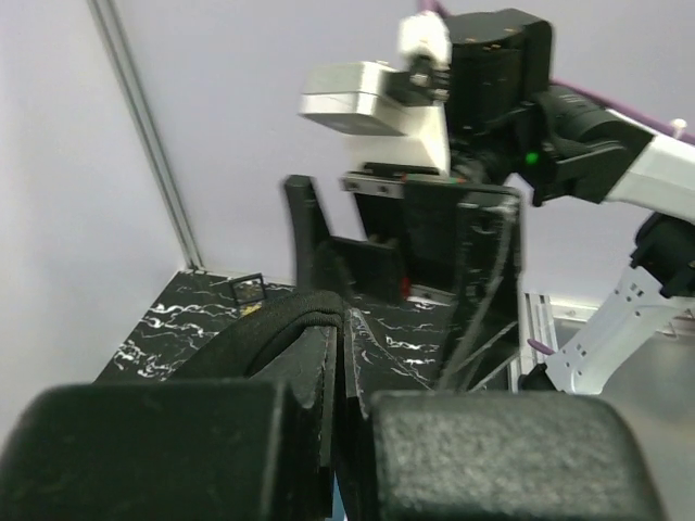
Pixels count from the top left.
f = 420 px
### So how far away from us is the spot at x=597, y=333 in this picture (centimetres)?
51.6

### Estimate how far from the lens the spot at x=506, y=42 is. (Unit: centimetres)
23.0

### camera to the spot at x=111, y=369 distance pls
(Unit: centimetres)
79.4

